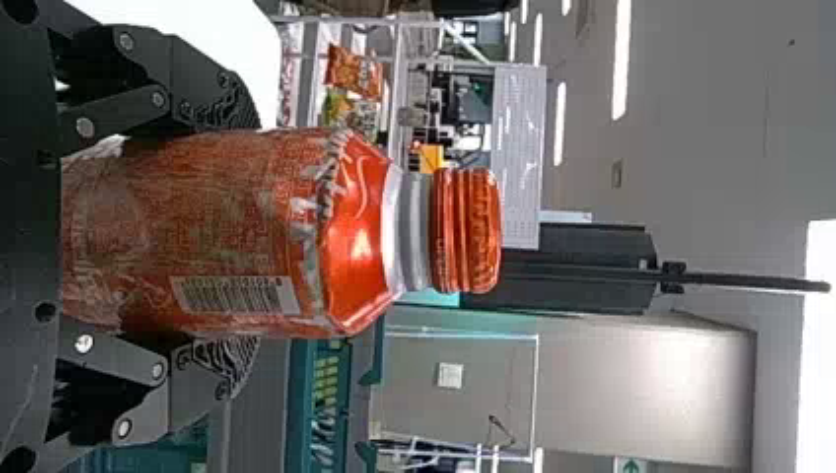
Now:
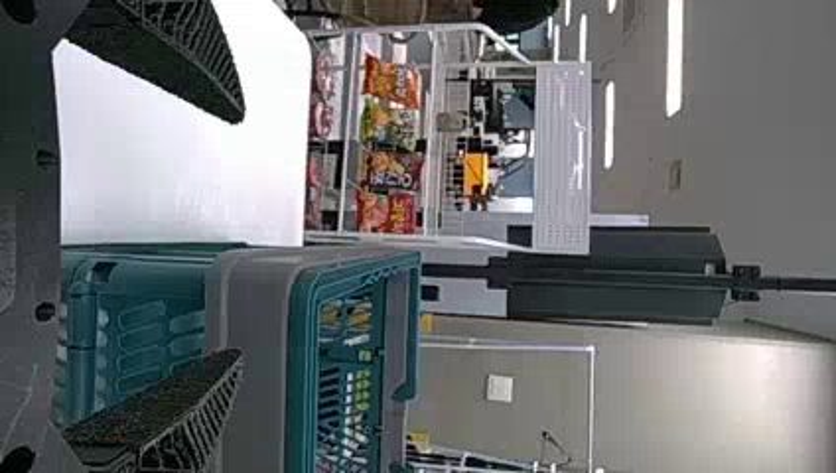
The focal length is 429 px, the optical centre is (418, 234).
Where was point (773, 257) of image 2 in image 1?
[696, 254]
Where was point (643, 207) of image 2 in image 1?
[588, 203]
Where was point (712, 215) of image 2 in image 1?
[649, 214]
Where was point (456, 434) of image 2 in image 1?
[408, 419]
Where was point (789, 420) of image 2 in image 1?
[703, 400]
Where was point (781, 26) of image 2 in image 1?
[713, 43]
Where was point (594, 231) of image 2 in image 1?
[543, 227]
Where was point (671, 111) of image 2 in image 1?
[616, 113]
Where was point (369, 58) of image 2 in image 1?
[332, 48]
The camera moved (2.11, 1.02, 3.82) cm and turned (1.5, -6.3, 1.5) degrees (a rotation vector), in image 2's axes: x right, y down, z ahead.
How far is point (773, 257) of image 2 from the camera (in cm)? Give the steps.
Match in image 1: (696, 254)
Lens distortion: small
Corrected for the turn = (696, 254) rotated by (-1.5, 6.3, -1.5) degrees = (770, 259)
Disparity in x = 770 - 773 = -3 px, too small to triangulate
Depth by eye ≈ 245.9 cm
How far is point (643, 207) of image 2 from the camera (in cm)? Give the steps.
Match in image 1: (588, 203)
Lens distortion: small
Corrected for the turn = (588, 203) rotated by (-1.5, 6.3, -1.5) degrees = (644, 208)
Disparity in x = 644 - 643 = 1 px, too small to triangulate
Depth by eye ≈ 448.1 cm
